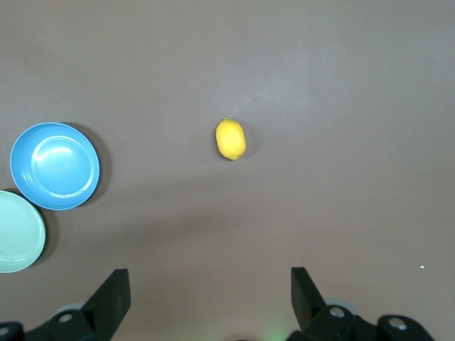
Q1. How far the fingers are from the lemon?
A1. 42.6 cm

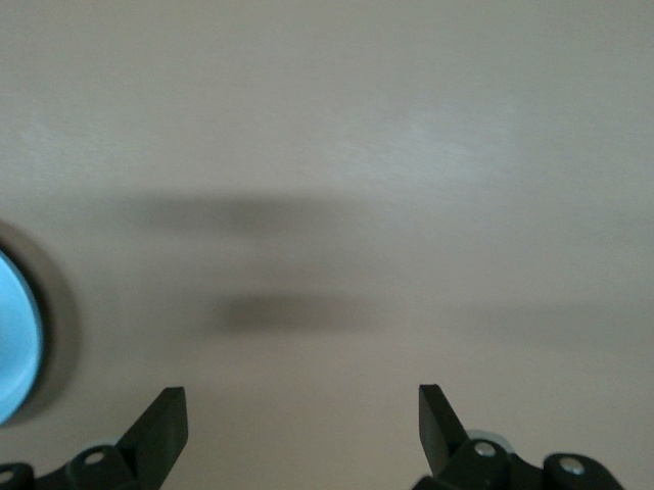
Q2. How far the fingers are from the blue plate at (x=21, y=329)?
A2. 30.8 cm

